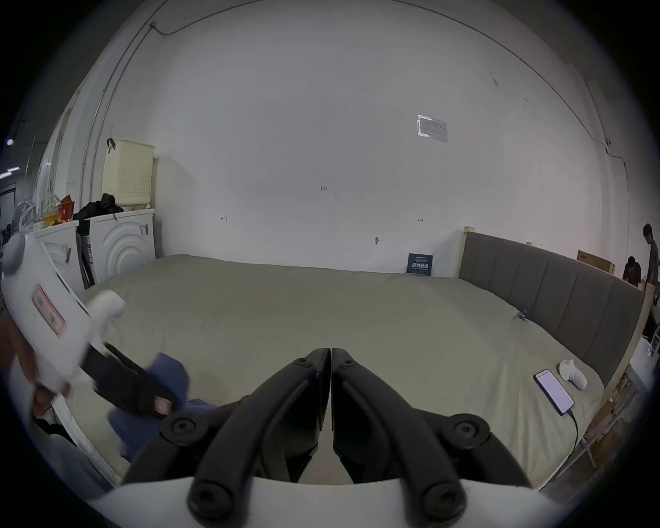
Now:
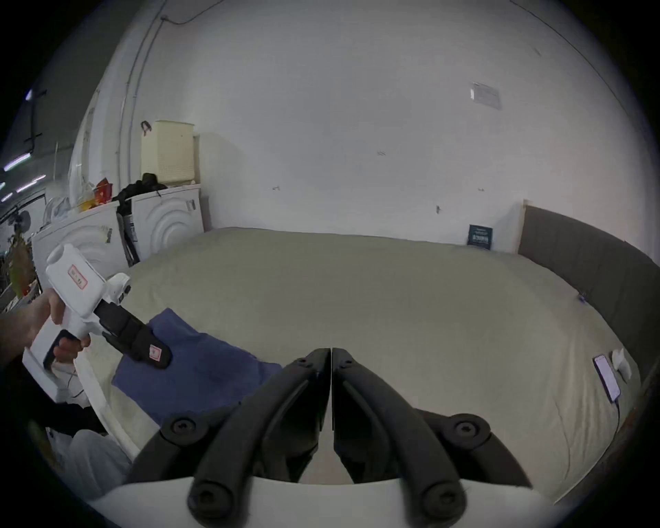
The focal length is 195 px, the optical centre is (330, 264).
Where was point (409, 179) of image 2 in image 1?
[349, 213]
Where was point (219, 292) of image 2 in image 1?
[162, 321]
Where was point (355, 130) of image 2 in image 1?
[300, 165]
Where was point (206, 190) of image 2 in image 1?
[159, 216]
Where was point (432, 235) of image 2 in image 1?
[371, 265]
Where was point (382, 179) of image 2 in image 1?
[323, 213]
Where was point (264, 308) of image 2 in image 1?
[198, 339]
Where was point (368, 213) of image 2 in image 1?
[309, 246]
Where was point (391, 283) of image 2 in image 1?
[316, 315]
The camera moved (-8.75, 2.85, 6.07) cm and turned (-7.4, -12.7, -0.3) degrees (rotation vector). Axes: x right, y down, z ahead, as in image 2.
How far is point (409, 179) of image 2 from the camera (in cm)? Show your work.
In image 1: (349, 213)
Lens distortion: too large to triangulate
Estimated depth ≈ 95.0 cm
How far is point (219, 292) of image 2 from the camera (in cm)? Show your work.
In image 1: (162, 321)
Lens distortion: too large to triangulate
Estimated depth ≈ 48.4 cm
